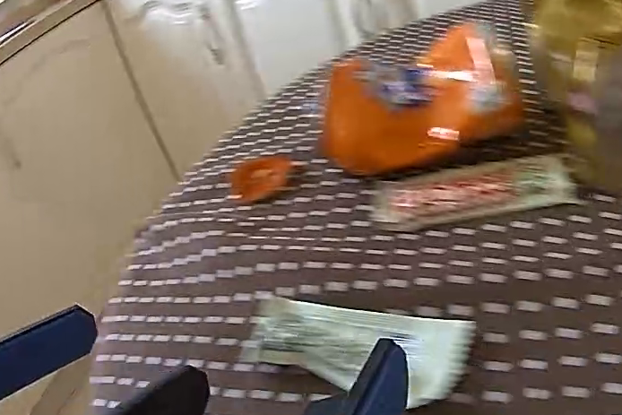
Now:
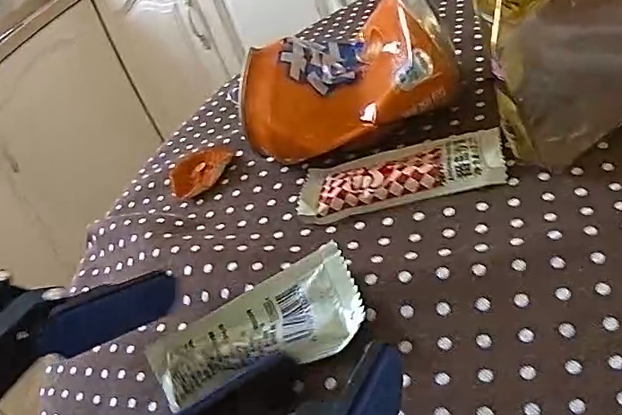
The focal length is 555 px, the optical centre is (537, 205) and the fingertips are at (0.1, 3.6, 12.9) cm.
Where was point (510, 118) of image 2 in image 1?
[585, 146]
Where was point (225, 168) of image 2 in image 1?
[289, 176]
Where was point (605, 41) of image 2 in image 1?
out of view
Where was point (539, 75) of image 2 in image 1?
[611, 110]
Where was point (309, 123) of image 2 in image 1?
[382, 139]
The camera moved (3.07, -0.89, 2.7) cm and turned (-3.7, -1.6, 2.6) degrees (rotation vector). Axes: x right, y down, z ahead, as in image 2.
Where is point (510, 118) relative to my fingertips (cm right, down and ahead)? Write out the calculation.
Same point in image 1: (585, 146)
Lens distortion: small
With the camera's turn undone = (585, 146) rotated by (3.7, 1.6, -2.6) degrees = (598, 107)
Disparity in x = 598 - 510 = 88 px
Pixels from centre = 598 - 537 = 61 px
Depth = (focal length * move right - pixels from centre * move ahead) / disparity = (555 * 3.07 - 61 * 2.7) / 88 = (1703.85 - 164.7) / 88 = 1539.15 / 88 = 17.5 cm
Right of the camera = (x - centre x) * depth / focal length = (510 - 537) * 17.5 / 555 = -0.9 cm
Down from the camera = (y - centre y) * depth / focal length = (118 - 205) * 17.5 / 555 = -2.7 cm
Offset = (right, down, depth) - fingertips = (-0.9, -2.7, 17.5) - (0.1, 3.6, 12.9) = (-1.0, -6.3, 4.6) cm
Between the fingers? no
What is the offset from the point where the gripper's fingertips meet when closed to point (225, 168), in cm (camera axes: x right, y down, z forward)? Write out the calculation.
Same point in image 1: (289, 176)
Lens distortion: too large to triangulate
Estimated depth: about 24.9 cm
Right of the camera: about -15.8 cm
Down from the camera: about -1.9 cm
Offset = (right, down, depth) - fingertips = (-15.8, -1.9, 24.9) - (0.1, 3.6, 12.9) = (-15.9, -5.5, 12.0) cm
Between the fingers? no
